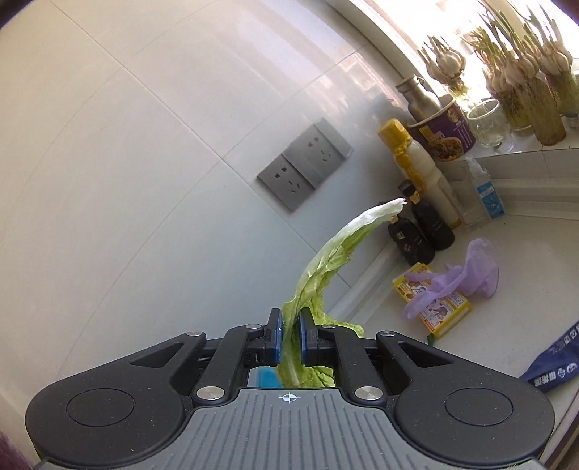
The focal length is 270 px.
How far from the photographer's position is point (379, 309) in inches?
19.91

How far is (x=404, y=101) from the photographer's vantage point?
1.659ft

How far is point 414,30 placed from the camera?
0.368 m

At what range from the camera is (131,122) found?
0.375m

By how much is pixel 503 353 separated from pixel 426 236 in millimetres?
281

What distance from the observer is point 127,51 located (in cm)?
34.5

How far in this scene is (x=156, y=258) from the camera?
419 mm

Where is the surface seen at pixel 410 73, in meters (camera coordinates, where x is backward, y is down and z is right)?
(-0.469, -0.388, 0.258)

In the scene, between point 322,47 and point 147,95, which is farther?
point 322,47

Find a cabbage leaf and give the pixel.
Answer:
(318, 274)

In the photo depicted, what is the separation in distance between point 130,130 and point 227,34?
0.849 feet

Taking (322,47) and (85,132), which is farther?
(322,47)

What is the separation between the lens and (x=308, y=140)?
45.8 centimetres

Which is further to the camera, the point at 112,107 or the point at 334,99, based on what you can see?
the point at 334,99

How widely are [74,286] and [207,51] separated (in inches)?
19.45

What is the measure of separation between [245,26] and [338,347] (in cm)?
57.9

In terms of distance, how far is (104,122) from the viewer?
35.9cm

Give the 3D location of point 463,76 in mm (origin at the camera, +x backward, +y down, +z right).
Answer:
(-329, -298, 293)

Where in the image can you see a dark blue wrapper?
[554, 369]
